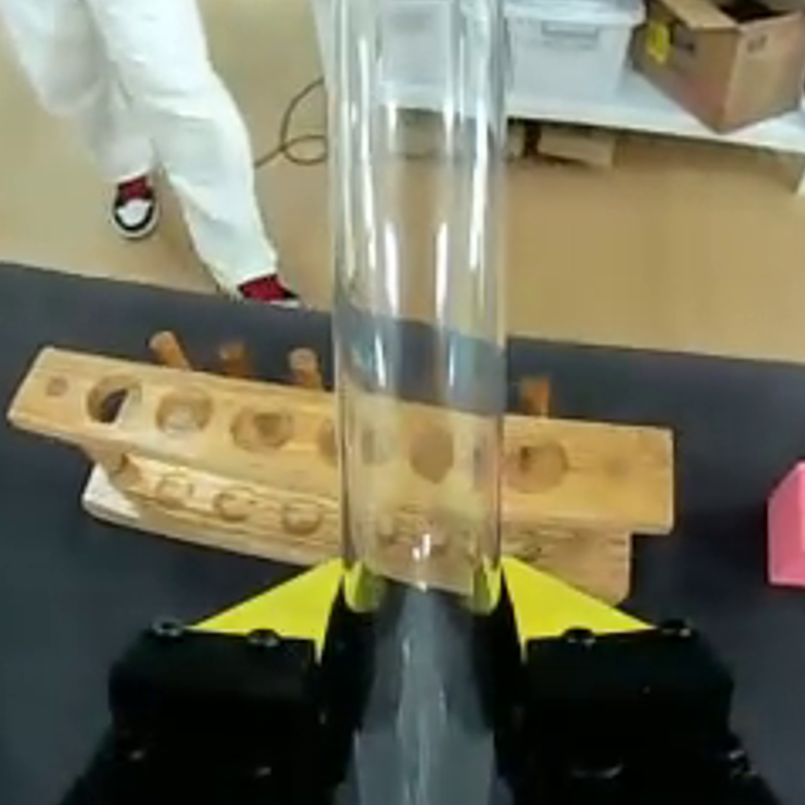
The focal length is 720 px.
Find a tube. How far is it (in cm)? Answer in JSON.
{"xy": [414, 109], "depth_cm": 10.6}
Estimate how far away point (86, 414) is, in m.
0.237
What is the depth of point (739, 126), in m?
1.449
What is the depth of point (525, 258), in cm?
146.5
